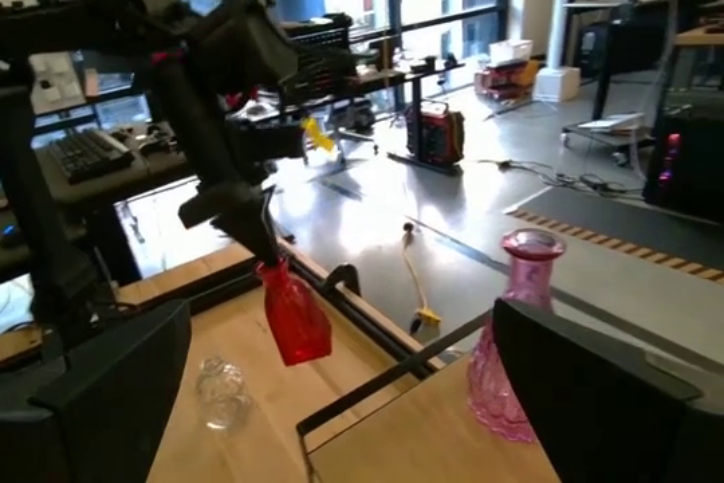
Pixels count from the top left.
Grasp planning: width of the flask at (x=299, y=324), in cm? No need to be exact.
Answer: 5
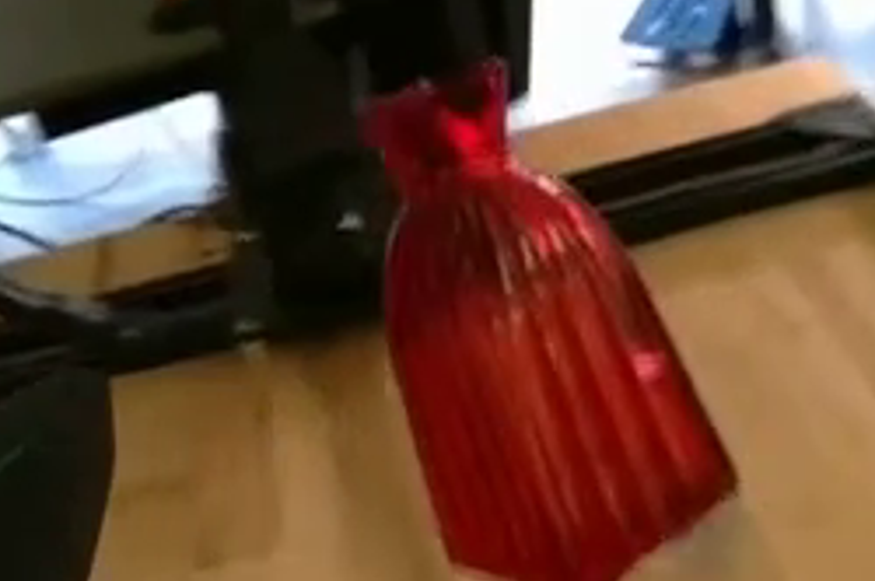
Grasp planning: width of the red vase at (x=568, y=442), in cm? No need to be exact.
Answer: 6
